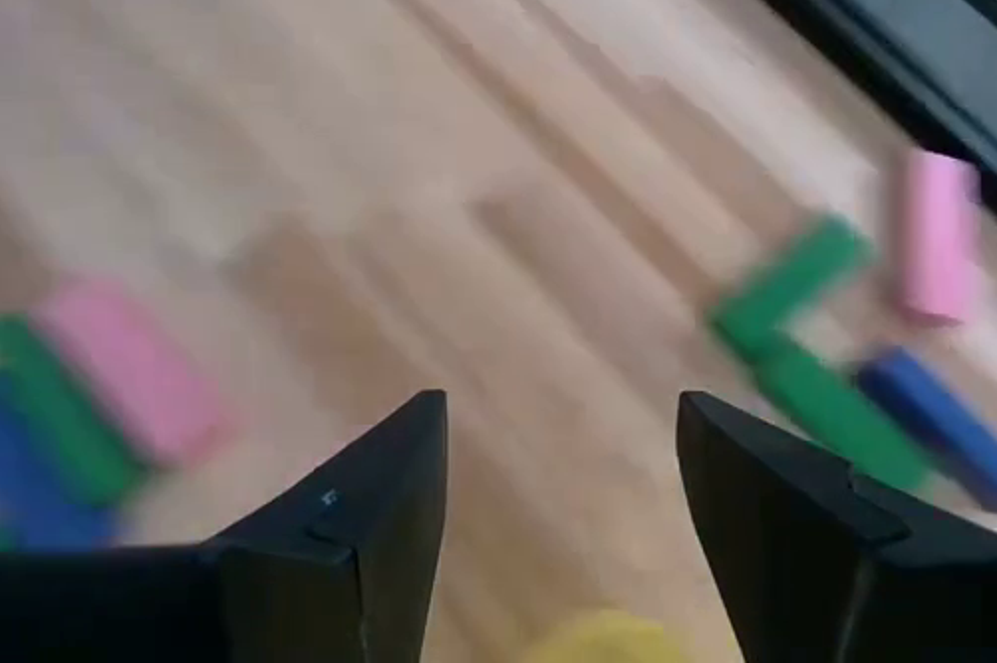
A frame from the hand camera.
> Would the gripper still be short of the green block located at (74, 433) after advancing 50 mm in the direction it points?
yes
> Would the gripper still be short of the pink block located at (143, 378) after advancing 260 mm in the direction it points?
no
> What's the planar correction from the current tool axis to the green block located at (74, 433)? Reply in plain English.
Approximately 158 mm left and 58 mm down.
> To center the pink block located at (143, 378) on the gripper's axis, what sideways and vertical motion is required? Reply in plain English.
Move the gripper 146 mm left and 50 mm down.
